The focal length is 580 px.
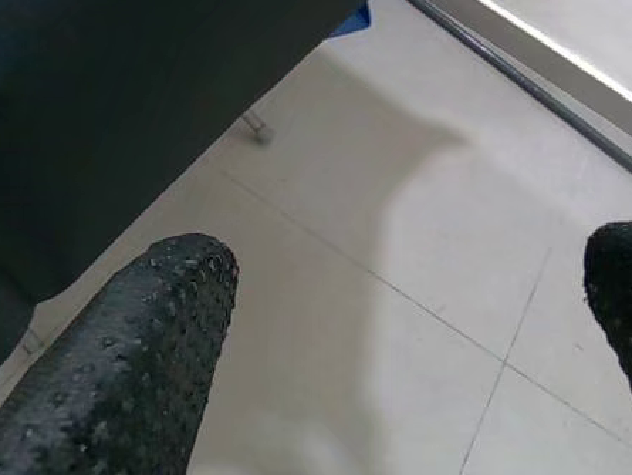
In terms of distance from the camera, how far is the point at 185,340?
0.080 metres

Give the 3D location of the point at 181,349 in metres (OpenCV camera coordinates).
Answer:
(-0.018, 0.014, 0.079)

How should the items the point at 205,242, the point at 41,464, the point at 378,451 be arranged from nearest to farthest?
the point at 41,464 < the point at 205,242 < the point at 378,451

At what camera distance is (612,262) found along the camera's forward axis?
0.295 ft

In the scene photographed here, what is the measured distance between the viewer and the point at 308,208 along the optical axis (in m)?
0.903

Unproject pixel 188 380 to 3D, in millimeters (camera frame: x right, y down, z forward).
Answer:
(-17, 19, 80)

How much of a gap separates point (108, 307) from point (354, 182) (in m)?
0.874

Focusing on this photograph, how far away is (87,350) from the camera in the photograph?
68mm

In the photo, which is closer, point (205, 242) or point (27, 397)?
point (27, 397)

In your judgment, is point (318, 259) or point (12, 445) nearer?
point (12, 445)

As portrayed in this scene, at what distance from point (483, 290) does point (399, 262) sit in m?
0.147

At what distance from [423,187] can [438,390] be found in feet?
1.099

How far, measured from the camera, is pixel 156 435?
71 millimetres

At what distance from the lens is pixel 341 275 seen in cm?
87.3

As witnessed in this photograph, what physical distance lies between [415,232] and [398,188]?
0.270ft

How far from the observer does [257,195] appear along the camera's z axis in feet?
2.925

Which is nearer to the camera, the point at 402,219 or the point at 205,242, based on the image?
the point at 205,242

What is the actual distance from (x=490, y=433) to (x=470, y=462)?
0.053 meters

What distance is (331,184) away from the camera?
92.8cm

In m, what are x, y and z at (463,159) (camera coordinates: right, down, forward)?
(0.266, -0.142, 1.009)

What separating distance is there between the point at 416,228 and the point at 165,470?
0.879 metres

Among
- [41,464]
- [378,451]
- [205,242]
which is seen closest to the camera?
[41,464]

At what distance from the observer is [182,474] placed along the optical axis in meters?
0.080
